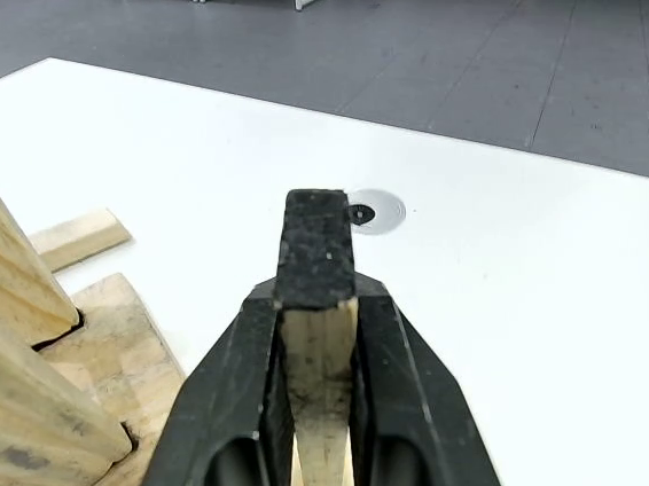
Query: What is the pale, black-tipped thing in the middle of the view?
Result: a wooden stick or bar
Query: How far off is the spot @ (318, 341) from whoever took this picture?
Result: 6.3 cm
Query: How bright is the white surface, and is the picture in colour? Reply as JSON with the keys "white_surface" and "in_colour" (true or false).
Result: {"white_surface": "very bright, nearly washed out", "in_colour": true}
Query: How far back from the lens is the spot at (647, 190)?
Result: 29.1 cm
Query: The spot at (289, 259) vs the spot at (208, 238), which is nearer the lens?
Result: the spot at (289, 259)
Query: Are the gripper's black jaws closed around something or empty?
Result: closed around something
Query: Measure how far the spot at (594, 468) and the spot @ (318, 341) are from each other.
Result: 18.8 cm
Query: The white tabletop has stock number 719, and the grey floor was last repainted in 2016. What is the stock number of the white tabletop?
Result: 719
